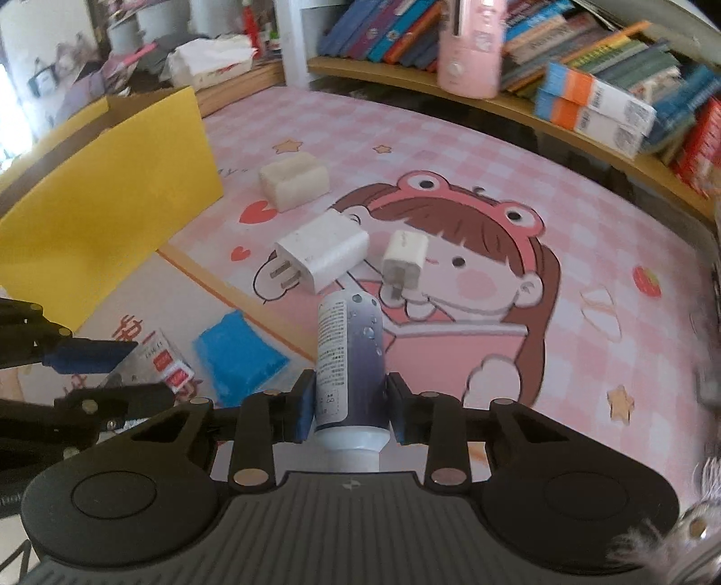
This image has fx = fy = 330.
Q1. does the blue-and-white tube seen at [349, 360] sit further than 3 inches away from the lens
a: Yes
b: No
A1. a

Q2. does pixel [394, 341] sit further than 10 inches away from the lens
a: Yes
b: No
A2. b

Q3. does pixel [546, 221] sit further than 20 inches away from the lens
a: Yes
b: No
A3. b

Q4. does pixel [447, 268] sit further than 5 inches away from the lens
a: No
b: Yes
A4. b

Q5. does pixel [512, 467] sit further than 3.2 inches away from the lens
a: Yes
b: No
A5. b

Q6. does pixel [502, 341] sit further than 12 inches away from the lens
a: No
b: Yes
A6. a

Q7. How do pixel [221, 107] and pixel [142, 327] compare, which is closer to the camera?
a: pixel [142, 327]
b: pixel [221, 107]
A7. a

